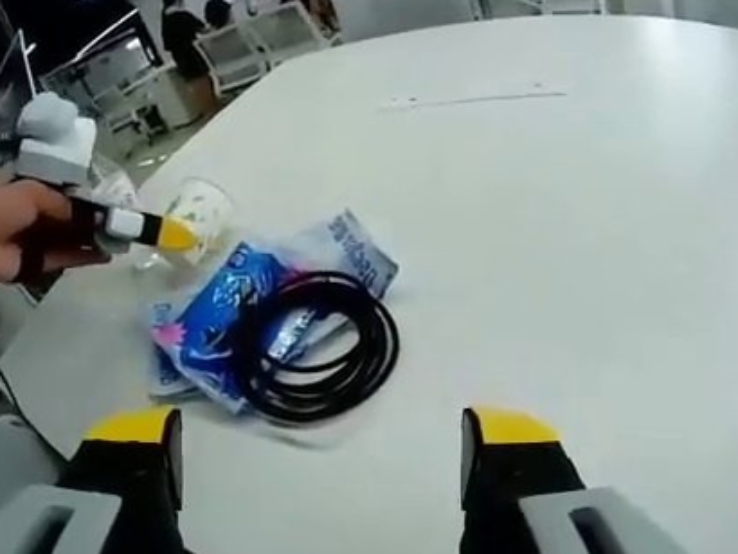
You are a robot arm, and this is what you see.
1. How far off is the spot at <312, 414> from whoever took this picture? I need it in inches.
8.7 in
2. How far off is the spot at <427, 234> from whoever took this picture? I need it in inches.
12.7 in
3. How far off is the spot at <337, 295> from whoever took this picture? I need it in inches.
10.7 in
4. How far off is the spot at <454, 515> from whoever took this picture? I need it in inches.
6.5 in
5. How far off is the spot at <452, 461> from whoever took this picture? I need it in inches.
7.4 in
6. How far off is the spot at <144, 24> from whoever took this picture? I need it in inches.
144.0 in
